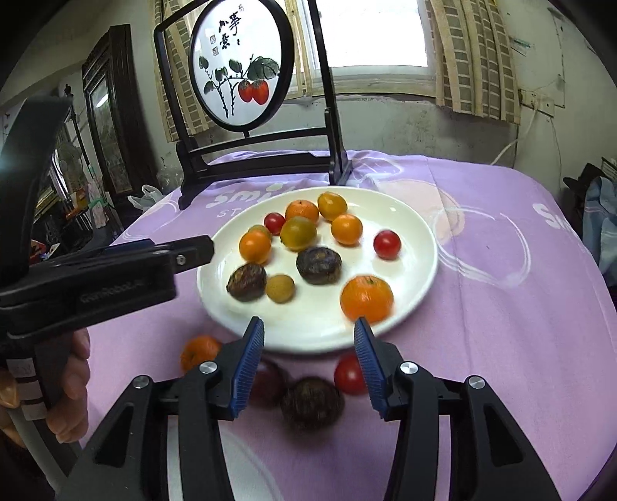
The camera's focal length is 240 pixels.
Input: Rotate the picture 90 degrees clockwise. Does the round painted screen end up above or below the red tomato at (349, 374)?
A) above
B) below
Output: A) above
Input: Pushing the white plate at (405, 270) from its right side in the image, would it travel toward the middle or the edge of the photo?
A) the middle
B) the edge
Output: A) the middle
